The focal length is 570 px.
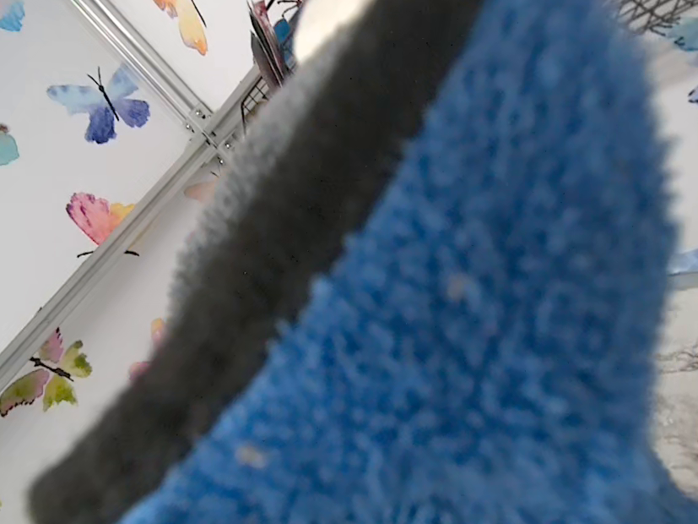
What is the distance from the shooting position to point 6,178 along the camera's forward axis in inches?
29.05

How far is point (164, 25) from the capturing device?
30.13 inches

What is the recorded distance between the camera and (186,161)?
0.83m

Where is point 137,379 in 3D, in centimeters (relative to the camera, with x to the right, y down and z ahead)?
(-2.0, 1.0, 5.1)

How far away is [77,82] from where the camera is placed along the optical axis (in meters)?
0.79

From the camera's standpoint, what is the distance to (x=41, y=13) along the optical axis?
0.78 m

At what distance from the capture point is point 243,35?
2.279 feet

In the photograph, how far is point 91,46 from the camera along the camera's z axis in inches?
31.78

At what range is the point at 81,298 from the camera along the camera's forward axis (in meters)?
0.72

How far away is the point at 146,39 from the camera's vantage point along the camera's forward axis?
2.652ft
